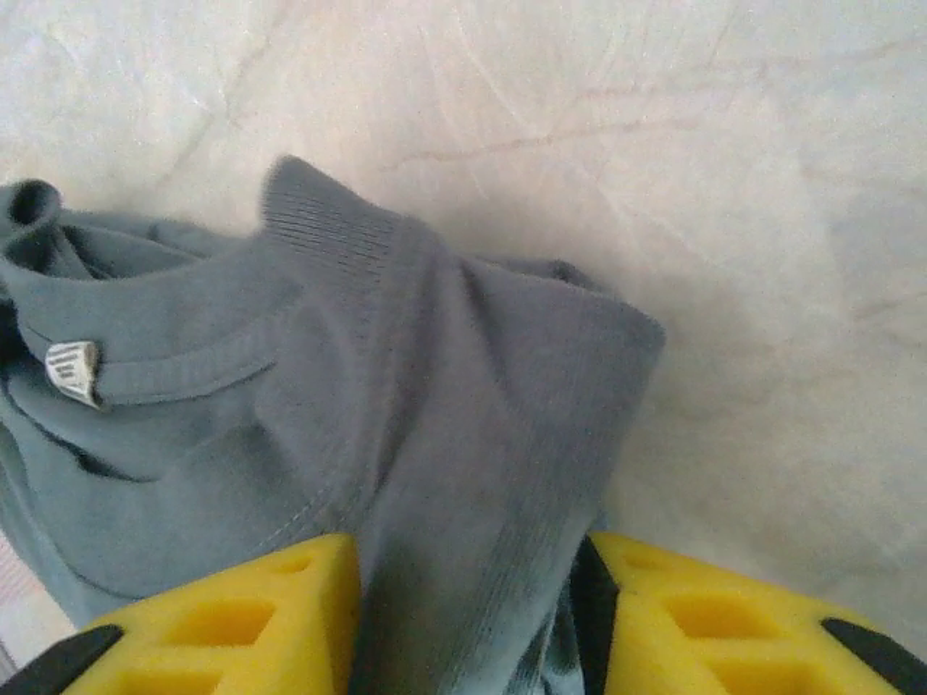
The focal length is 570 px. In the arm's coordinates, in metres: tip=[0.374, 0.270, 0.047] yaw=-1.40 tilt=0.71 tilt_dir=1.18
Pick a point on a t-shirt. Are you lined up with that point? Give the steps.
T-shirt: at (464, 420)
Spot straight below the gripper: (465, 564)
Gap right in the image ≈ 0.000 m
Gap up in the image ≈ 0.024 m
Image right, in the arm's axes = (cos(yaw), sin(yaw)) = (cos(-1.40), sin(-1.40)) = (0.170, -0.985)
Image up, in the arm's axes = (-sin(yaw), cos(yaw)) = (0.985, 0.170)
Move = gap right × image right + gap up × image up = 0.000 × (0.170, -0.985) + 0.024 × (0.985, 0.170) = (0.024, 0.004) m
Goal = tip + move = (0.374, 0.270) + (0.024, 0.004) = (0.398, 0.274) m
Length of the move = √(0.024² + 0.004²) = 0.024 m
Lined up (within 0.02 m)? 0.024 ≥ 0.02, so no
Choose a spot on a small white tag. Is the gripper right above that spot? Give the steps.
Small white tag: at (73, 369)
Spot straight below the gripper: (465, 564)
Gap right in the image ≈ -0.115 m
Gap up in the image ≈ 0.026 m
Image right, in the arm's axes = (cos(yaw), sin(yaw)) = (cos(-1.40), sin(-1.40)) = (0.170, -0.985)
Image up, in the arm's axes = (-sin(yaw), cos(yaw)) = (0.985, 0.170)
Move = gap right × image right + gap up × image up = -0.115 × (0.170, -0.985) + 0.026 × (0.985, 0.170) = (0.006, 0.118) m
Goal = tip + move = (0.374, 0.270) + (0.006, 0.118) = (0.380, 0.388) m
Length of the move = √(0.006² + 0.118²) = 0.118 m
Lined up (within 0.02 m)? 0.118 ≥ 0.02, so no
